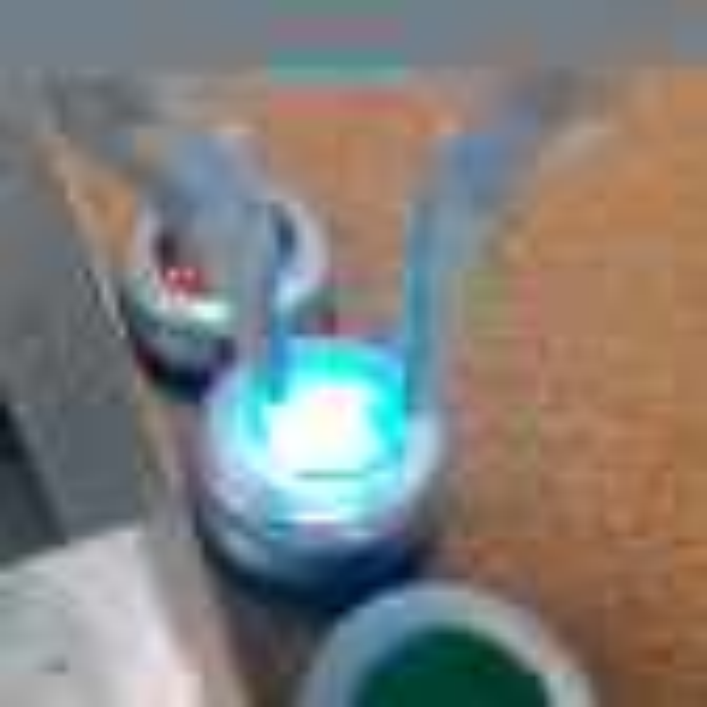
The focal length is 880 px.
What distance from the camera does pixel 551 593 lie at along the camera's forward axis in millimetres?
244

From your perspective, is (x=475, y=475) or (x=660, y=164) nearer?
(x=475, y=475)

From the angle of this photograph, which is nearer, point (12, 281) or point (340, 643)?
point (340, 643)

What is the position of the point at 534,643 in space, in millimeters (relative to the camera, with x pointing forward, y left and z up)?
(199, -38, -65)

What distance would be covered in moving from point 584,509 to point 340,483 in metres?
0.09

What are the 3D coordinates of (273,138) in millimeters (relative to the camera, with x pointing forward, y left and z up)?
(372, 37, 91)

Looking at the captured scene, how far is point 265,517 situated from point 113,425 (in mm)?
1149

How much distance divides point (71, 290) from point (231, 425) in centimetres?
96.4

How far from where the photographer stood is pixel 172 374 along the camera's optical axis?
0.28 metres

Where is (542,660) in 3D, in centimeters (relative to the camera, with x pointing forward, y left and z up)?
(19.6, -4.0, -6.7)

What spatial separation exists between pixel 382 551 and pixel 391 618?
26mm

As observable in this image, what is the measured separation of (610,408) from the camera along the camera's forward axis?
0.938ft

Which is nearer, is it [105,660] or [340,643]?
[340,643]

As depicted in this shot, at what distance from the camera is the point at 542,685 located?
190mm

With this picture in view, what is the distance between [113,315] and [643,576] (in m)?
0.18

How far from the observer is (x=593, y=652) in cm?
23.4

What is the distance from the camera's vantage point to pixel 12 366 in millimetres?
1150

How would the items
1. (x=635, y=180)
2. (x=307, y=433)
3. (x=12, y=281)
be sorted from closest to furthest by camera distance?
(x=307, y=433) < (x=635, y=180) < (x=12, y=281)

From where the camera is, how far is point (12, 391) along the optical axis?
1178mm

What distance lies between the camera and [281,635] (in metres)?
0.23

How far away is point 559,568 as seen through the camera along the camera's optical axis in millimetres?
249

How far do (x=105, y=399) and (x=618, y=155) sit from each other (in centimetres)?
103.2

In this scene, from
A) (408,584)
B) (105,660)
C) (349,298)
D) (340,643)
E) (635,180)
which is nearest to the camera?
(340,643)
